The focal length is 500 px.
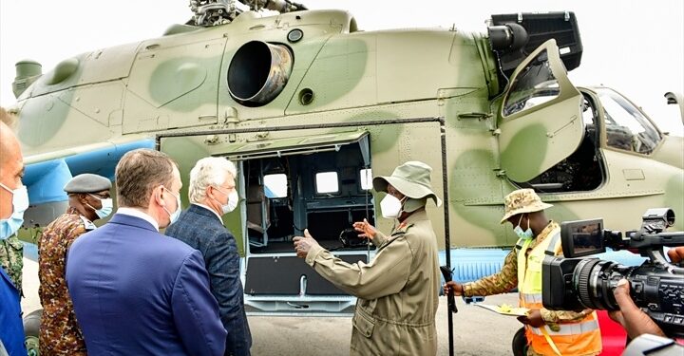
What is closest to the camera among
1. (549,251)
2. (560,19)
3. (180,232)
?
(180,232)

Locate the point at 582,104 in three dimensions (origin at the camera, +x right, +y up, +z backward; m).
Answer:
(2.40, 0.73, -5.03)

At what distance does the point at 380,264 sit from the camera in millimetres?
2807

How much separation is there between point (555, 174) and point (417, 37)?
2286mm

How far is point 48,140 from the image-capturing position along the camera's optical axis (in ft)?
23.1

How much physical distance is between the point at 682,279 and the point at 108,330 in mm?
2079

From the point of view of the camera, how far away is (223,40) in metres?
6.33

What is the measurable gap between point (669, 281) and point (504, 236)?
3251mm

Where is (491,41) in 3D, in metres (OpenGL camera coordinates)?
(1.64, 1.50, -5.53)

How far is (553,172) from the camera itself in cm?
599

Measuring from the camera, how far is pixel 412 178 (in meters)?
3.17

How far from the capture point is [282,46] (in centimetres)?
602

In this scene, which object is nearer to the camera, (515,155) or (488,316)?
(515,155)

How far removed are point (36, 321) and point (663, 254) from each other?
5.03 meters

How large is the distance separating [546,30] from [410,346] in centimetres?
489

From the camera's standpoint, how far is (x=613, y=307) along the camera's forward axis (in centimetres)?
217

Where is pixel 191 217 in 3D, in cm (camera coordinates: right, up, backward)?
(-80, -21, -267)

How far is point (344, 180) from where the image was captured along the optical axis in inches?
254

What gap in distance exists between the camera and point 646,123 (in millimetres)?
5340

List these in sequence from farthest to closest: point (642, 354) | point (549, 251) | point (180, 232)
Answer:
point (549, 251), point (180, 232), point (642, 354)

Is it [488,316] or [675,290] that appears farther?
[488,316]

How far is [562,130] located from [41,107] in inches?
273

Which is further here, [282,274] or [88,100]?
[88,100]
